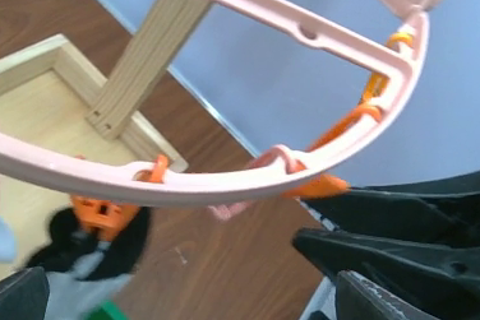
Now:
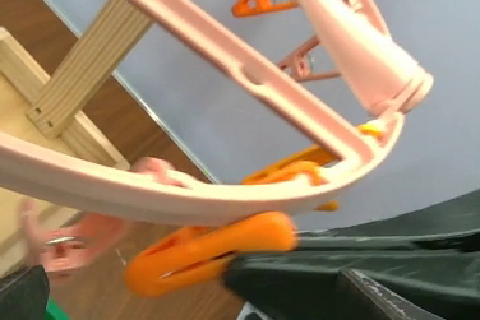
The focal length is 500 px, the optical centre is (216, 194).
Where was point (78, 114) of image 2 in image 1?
[135, 114]
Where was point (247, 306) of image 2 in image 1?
[312, 302]
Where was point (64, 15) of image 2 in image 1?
[122, 16]
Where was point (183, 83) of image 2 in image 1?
[241, 77]
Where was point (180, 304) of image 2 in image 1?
[241, 302]
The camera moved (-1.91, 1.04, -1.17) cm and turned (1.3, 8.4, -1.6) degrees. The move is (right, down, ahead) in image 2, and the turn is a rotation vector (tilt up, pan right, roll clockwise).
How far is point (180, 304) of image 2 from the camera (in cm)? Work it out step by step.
Match in image 1: (241, 302)
Lens distortion: small
Without the rotation = (241, 302) rotated by (-1.3, -8.4, 1.6) degrees = (164, 314)
Shift in x = 164 - 180 = -16 px
Pixels from centre = 164 - 216 = -52 px
Depth = (focal length × move right - pixels from centre × move ahead) / shift = (500 × (-1.91) - (-52) × (-1.17)) / (-16) = (-955 - 60.84) / (-16) = -1015.84 / (-16) = 63.5 cm
